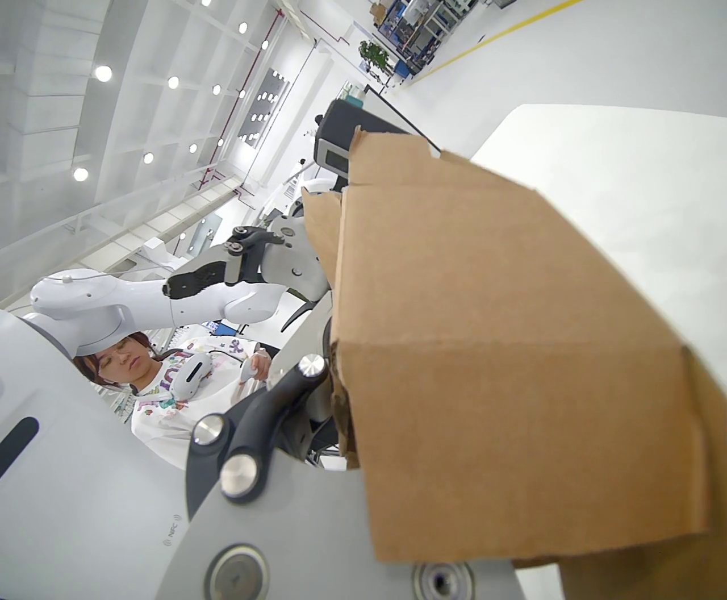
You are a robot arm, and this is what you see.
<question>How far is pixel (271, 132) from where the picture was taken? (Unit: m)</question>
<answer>about 5.478 metres</answer>
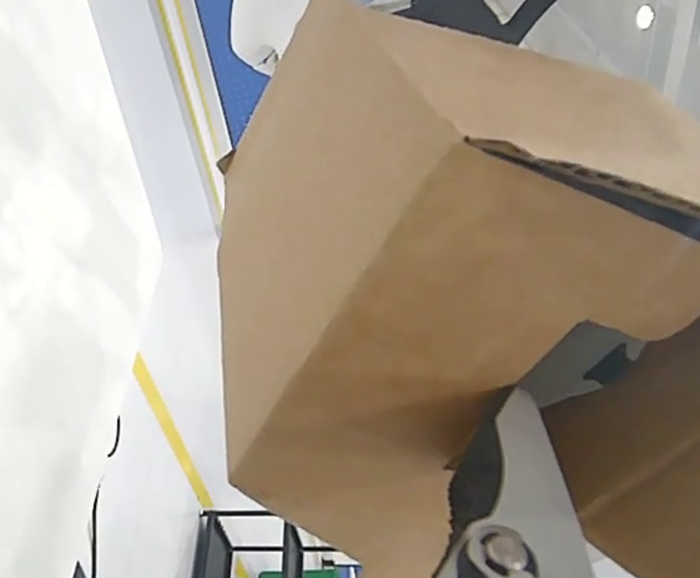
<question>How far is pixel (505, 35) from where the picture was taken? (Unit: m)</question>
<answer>about 0.255 metres</answer>
